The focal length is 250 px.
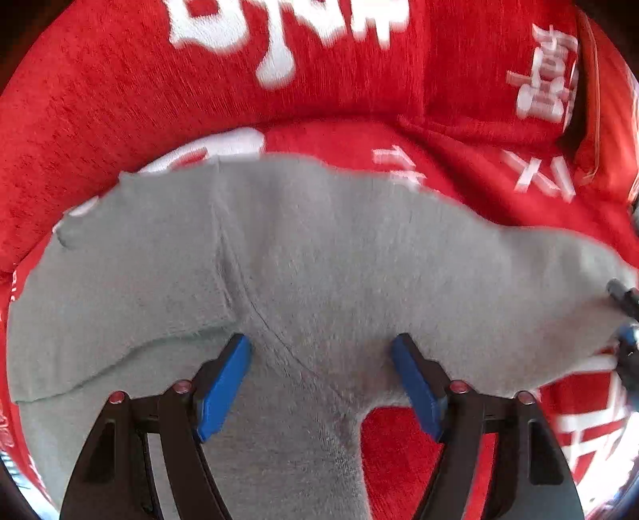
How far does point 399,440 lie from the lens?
10.3cm

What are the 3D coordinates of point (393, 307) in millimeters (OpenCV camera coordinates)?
(37, 18, 123)

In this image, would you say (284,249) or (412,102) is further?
(412,102)

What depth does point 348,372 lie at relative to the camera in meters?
0.108

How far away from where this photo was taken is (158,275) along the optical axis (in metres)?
0.134

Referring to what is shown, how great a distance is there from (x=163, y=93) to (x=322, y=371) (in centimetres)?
21.1

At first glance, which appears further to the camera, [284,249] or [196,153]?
[196,153]

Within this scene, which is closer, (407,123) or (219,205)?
(219,205)

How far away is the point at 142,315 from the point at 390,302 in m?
0.147

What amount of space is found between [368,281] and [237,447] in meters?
0.110

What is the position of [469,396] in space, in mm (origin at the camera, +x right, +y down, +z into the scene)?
(50, 42, 65)

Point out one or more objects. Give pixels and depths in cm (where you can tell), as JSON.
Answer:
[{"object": "small grey garment", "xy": [319, 256], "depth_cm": 13.3}, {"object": "red cover", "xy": [119, 100]}]

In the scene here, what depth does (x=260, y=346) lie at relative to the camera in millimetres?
114

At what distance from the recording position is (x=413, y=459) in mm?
99

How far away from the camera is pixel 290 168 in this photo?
15.8cm

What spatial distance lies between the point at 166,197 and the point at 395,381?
0.200m

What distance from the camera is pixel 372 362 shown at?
0.110 m

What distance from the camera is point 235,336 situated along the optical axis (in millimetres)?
104
